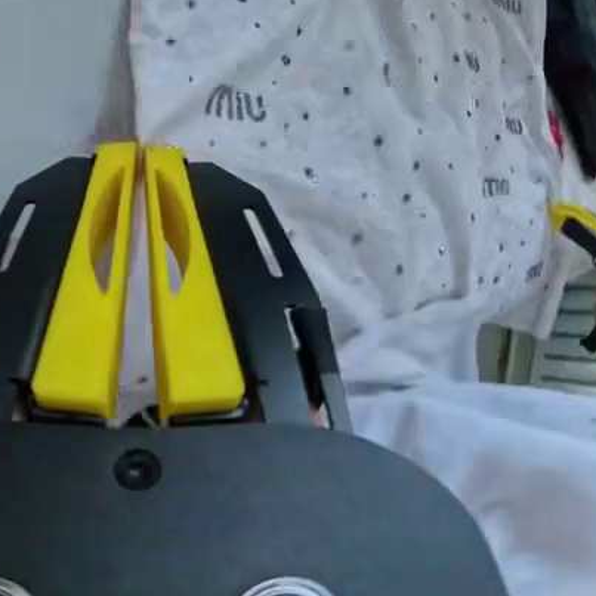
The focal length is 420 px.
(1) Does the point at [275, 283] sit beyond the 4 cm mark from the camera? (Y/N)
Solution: Y
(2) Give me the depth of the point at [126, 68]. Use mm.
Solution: 183 mm
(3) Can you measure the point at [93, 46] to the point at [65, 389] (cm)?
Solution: 19.3 cm
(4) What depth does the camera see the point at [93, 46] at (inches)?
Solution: 6.7 in
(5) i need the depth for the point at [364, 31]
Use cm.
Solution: 27.8 cm
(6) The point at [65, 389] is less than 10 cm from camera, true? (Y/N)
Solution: Y
